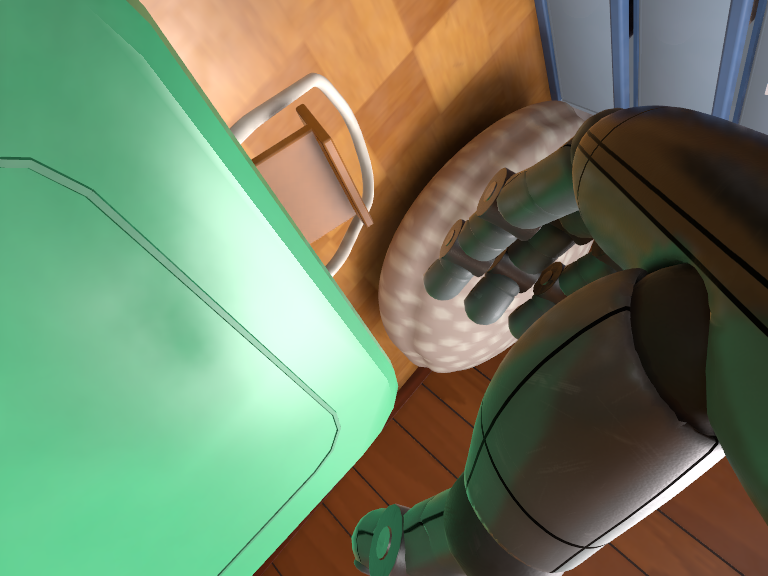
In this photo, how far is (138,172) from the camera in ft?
0.41

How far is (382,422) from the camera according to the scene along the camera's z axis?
10.77 inches

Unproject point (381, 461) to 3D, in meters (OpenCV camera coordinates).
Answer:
(-0.006, 0.412, 1.328)

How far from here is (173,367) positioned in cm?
16.2

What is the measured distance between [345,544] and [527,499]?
130.8 cm

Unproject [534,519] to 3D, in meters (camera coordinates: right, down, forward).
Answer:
(0.026, 0.040, 0.096)

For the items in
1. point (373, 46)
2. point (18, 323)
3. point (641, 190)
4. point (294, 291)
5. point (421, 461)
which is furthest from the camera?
point (421, 461)

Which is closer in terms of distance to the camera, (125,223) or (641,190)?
(641,190)

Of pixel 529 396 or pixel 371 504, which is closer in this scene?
pixel 529 396

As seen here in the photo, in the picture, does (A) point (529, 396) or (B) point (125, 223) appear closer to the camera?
(A) point (529, 396)

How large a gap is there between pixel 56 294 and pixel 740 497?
1239mm

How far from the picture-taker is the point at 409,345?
1.00 metres

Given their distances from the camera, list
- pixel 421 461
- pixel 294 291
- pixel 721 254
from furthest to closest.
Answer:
pixel 421 461 → pixel 294 291 → pixel 721 254

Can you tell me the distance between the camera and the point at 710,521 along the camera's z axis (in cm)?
104.4

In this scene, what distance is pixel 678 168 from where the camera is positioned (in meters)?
0.09

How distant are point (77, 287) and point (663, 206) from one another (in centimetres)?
12.3

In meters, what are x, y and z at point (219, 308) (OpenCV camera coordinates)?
(-0.047, 0.006, 0.161)

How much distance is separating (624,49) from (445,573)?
37.50 inches

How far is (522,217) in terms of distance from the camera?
175 mm

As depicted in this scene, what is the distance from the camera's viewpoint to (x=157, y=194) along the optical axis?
130mm

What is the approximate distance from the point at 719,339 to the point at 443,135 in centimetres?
96.1

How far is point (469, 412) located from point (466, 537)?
4.031ft

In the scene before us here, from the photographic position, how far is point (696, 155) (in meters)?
0.09
